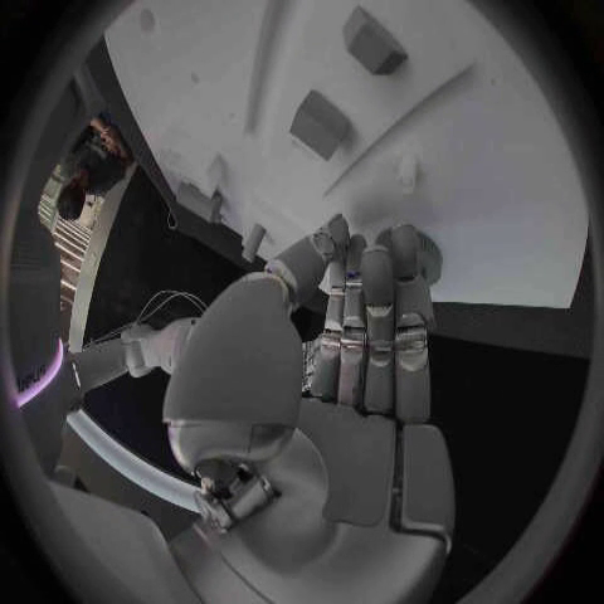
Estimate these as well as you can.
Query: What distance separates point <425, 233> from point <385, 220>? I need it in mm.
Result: 31 mm.
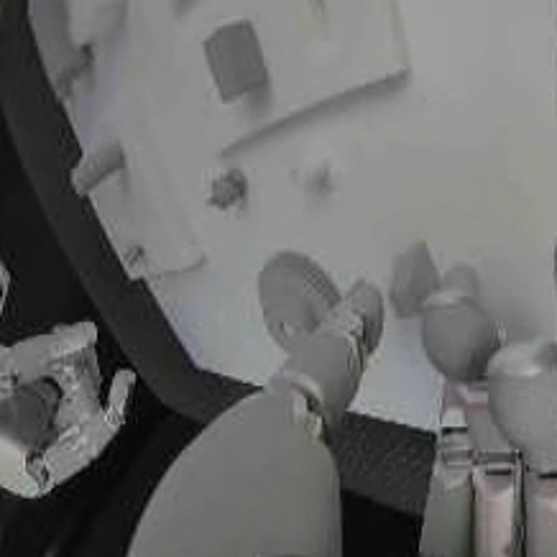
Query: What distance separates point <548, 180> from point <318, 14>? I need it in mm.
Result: 93 mm.
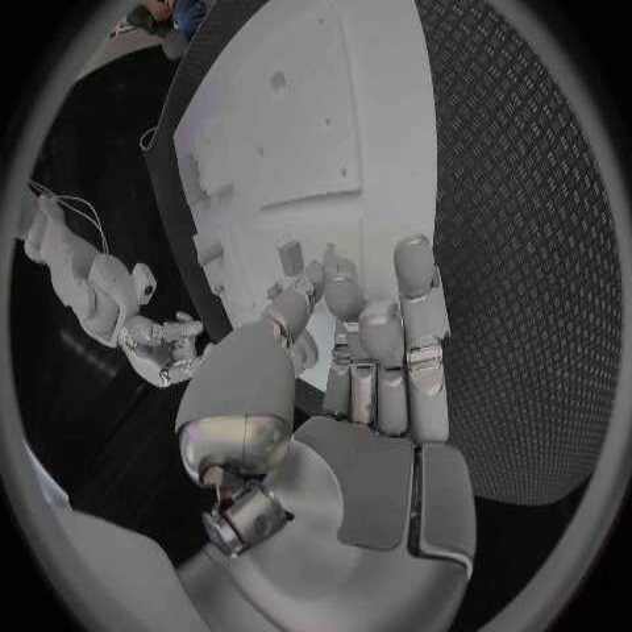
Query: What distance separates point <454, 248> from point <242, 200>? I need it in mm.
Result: 210 mm.
